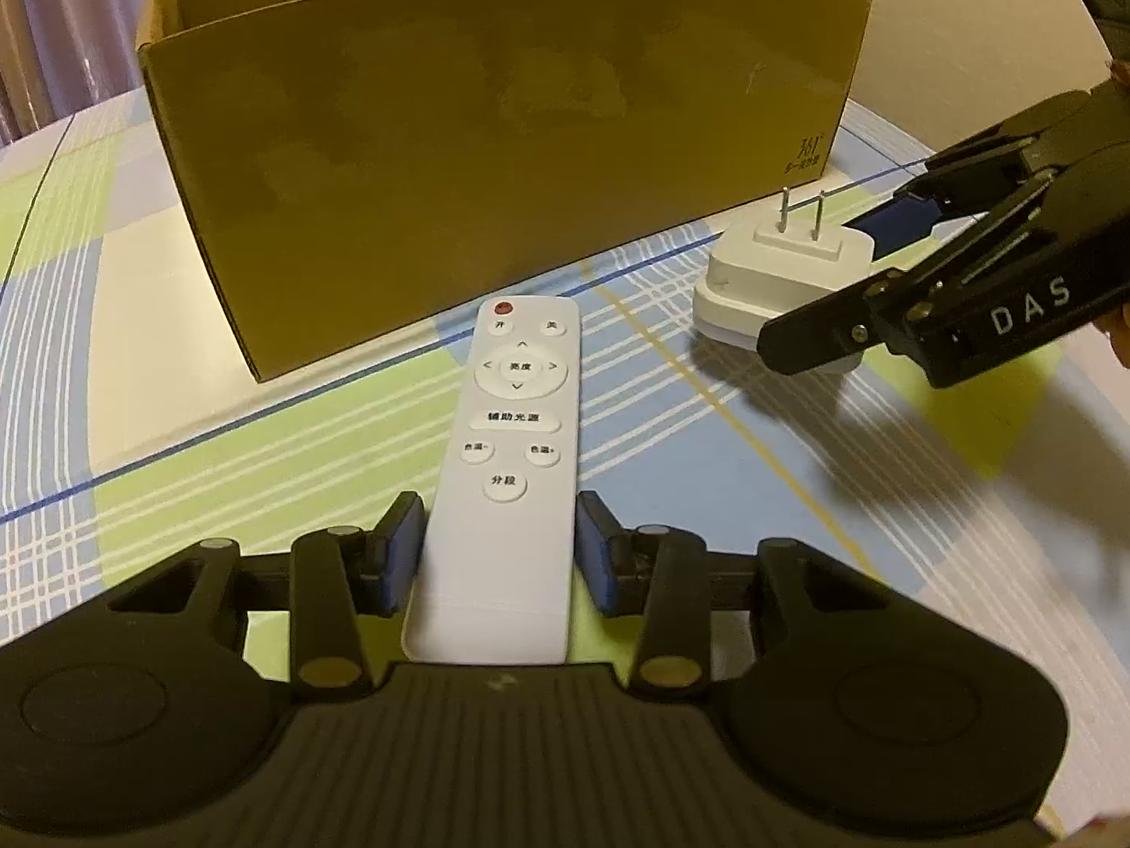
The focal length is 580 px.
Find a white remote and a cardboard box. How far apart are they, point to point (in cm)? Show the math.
White remote: at (491, 596), depth ≈ 12.8 cm
Cardboard box: at (413, 116), depth ≈ 16.1 cm
Offset in the image plane ≈ 12.9 cm
Depth offset = 16.1 − 12.8 = 3.3 cm
Distance = √(offset in the image plane² + depth offset²) = √(12.9² + 3.3²) = 13.3 cm
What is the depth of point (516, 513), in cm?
14.5
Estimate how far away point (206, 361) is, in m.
0.212
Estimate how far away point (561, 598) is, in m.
0.126
